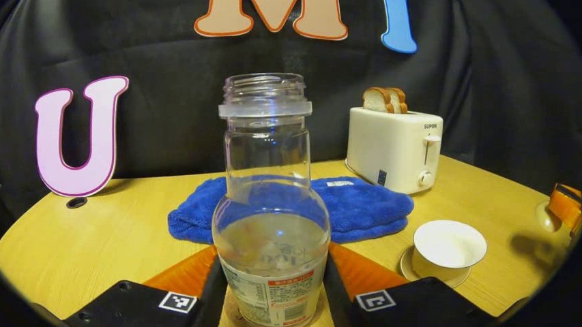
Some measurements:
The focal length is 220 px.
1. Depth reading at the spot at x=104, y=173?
11.9 in
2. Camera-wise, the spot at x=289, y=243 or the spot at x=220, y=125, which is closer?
the spot at x=289, y=243
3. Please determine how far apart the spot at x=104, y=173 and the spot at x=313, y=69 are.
19.8 in
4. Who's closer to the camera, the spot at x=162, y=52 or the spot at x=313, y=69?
the spot at x=162, y=52
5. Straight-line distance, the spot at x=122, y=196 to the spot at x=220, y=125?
10.4 in
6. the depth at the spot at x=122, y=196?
12.7 in
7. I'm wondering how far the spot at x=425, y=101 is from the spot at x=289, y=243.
26.9 in
